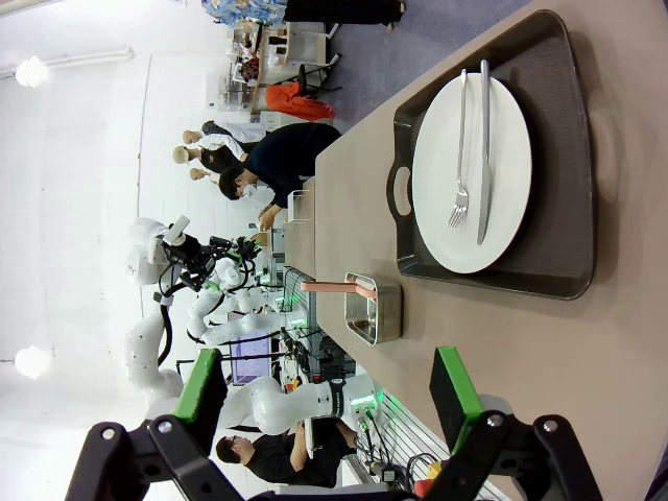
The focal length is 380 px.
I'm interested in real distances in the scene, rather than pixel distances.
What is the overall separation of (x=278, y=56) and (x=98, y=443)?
4536 millimetres

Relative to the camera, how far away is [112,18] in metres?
3.487

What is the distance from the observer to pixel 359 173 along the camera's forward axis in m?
0.892

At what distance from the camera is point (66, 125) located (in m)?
3.548

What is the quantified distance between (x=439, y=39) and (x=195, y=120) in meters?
3.101

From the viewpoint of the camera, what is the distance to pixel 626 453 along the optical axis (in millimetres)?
238

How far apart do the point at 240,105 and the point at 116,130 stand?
154.3cm

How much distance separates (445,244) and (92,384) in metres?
4.810

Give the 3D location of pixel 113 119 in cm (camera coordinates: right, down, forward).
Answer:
(-263.6, -162.9, 373.7)

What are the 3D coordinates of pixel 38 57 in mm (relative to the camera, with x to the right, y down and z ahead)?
(-3814, -2551, 3248)

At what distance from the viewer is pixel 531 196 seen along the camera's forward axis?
0.378m

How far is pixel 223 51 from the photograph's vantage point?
406.1 cm

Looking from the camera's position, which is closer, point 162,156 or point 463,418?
point 463,418

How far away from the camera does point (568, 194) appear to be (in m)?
0.326

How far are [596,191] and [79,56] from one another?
17.248 feet

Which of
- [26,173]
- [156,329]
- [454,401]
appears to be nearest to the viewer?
[454,401]

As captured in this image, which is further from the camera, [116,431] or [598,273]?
[598,273]

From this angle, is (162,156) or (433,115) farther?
(162,156)

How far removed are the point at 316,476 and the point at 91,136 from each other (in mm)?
4262

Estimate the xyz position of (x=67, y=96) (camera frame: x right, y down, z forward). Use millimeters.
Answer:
(-3293, -1969, 3508)

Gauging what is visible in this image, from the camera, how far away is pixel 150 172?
3.926 metres

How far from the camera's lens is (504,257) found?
1.402 feet

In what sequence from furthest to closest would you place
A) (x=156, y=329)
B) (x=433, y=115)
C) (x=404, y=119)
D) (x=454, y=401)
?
(x=156, y=329) > (x=404, y=119) > (x=433, y=115) > (x=454, y=401)
